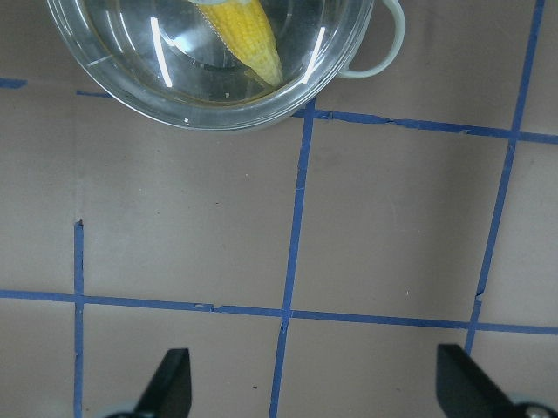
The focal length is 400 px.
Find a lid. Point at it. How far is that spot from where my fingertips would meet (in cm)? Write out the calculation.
Where the fingertips would meet: at (311, 357), depth ≈ 16.0 cm
Lid: at (204, 64), depth ≈ 40.1 cm
Ahead = object depth - fingertip depth = 40.1 - 16.0 = 24.1 cm
Right of the fingertips ≈ -9.0 cm
Down from the fingertips ≈ -20.1 cm
Distance = √(ahead² + right² + down²) = √(24.1² + (-9.0)² + (-20.1)²) = 32.6 cm
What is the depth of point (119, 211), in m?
0.454
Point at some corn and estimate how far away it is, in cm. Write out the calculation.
Location: (239, 21)
Edge pixels: (230, 50), (269, 22)
Apparent size = √((269 - 230)² + (50 - 22)²) = 48 px
Real size ≈ 4.1 cm
Depth = focal length × real size / apparent size = 400 × 4.1 / 48 = 34.2 cm
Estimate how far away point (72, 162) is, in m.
0.440
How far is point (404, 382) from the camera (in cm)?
51.9
